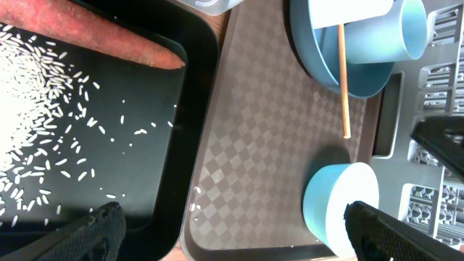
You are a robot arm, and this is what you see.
How far ahead of the fingertips, along the gripper's axis, is the carrot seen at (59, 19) in cm? Reply in plain English.
Answer: It's 8.6 centimeters.
Before approaching the carrot, how far must I move horizontally and vertically to be lined up in cm? Reply in plain English.
Answer: Jog 10.5 centimeters to the left and 7.1 centimeters up.
Which way, and how far, should the hand shift sideways to be centered on the light blue cup seen at (344, 184) in cm? Reply in plain English.
Answer: Roughly 13.0 centimeters to the right for the light blue cup seen at (344, 184).
Depth of the light blue cup seen at (344, 184) from the viewer in cm? Reply in plain English.
Answer: Roughly 27.6 centimeters from the viewpoint.
In this wrist-cam shot, is the black tray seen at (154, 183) on the left or the right side of the fingers? Reply in plain English.
Answer: The answer is left.
How far does the hand need to go straight ahead to be even with the black tray in cm? Reply in plain English.
Answer: 8.8 centimeters in the pointing direction.
